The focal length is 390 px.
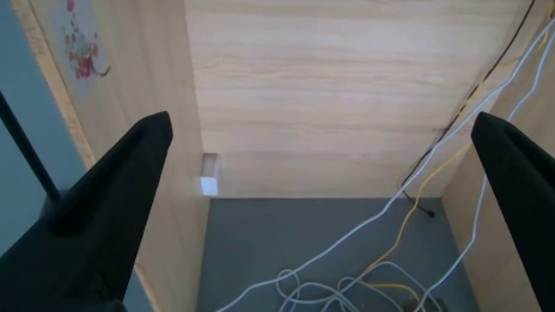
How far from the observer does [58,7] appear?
31.1 centimetres

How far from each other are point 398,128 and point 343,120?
0.489ft

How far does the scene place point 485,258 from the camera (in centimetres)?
102.5

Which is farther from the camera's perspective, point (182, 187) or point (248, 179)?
point (248, 179)

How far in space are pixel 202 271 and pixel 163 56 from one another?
24.83 inches

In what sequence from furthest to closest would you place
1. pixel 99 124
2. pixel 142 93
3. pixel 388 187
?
pixel 388 187 > pixel 142 93 > pixel 99 124

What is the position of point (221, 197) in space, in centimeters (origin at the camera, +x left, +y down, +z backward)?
(15.7, 12.2, -119.2)

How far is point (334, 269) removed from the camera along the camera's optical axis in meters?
1.085

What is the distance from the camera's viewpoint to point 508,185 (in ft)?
0.361

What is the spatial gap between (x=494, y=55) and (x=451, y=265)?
22.56 inches

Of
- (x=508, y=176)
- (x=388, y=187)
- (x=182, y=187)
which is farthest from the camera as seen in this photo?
(x=388, y=187)

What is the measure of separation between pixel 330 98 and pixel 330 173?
0.896 feet

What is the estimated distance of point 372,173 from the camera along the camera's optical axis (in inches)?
45.13

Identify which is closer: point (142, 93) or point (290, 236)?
point (142, 93)

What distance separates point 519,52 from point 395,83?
0.264m

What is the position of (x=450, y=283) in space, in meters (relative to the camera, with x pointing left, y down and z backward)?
(-0.460, 0.340, -1.081)

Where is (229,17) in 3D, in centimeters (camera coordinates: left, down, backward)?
(9.0, -26.2, -77.3)

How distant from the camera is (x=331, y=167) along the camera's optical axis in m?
1.118

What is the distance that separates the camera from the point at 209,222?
45.07 inches

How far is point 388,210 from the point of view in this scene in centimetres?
119.0

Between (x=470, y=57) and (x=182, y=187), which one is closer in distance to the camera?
(x=182, y=187)

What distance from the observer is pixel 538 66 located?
0.822 metres

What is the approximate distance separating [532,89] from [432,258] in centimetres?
51.7
